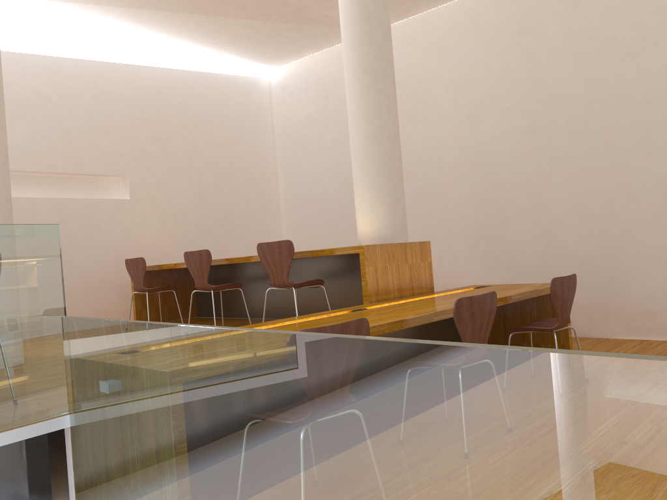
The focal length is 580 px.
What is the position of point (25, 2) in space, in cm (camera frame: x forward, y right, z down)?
(556, -297, -238)

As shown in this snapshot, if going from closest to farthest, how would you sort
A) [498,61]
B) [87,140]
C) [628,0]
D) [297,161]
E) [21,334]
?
1. [21,334]
2. [628,0]
3. [498,61]
4. [87,140]
5. [297,161]

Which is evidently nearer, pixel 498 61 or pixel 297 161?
pixel 498 61

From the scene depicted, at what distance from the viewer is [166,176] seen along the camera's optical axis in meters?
6.85

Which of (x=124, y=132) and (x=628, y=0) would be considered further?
(x=124, y=132)

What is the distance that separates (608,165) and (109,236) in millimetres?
5049

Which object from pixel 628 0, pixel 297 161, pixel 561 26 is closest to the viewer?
pixel 628 0

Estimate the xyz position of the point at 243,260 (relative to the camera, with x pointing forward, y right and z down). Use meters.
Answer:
(4.63, -0.72, 0.08)

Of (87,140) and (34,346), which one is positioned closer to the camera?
(34,346)

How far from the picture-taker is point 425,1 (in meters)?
6.06

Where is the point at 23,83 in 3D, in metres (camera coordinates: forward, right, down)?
(5.76, -3.09, -1.66)

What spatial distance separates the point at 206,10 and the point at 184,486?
5.45 metres

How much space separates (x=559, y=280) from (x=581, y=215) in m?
2.11

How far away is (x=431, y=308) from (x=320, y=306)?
210cm

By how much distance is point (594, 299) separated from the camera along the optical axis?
5.23 m

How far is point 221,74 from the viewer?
7.54 m

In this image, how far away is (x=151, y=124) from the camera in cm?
676

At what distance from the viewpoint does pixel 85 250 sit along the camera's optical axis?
610cm

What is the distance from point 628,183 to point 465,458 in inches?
189

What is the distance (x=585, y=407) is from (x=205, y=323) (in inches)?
205

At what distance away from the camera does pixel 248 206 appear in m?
7.71

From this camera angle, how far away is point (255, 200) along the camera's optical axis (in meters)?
7.80

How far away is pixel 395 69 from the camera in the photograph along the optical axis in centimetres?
663
